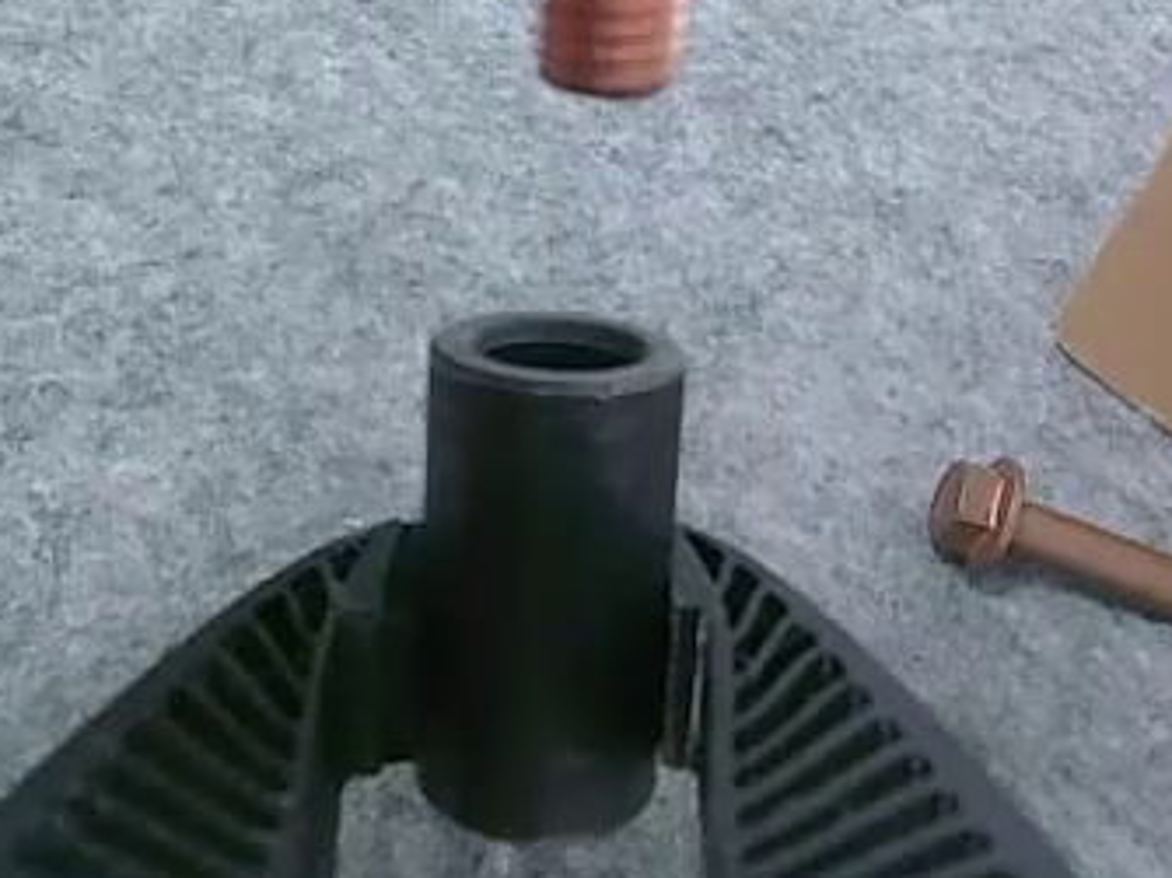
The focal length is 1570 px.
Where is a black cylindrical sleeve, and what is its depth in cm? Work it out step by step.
Location: (551, 561)
Edges: (521, 837), (552, 314)
Size in pixels = sqrt((552 - 521)^2 + (837 - 314)^2) = 524 px
Physical size ≈ 4.2 cm
Distance from the camera = focal length * physical size / size in pixels = 1570 * 4.2 / 524 = 12.6 cm
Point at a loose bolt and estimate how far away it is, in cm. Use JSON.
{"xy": [1138, 568], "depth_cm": 26.4}
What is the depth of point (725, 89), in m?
0.340
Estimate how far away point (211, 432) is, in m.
0.249
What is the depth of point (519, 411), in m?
0.117
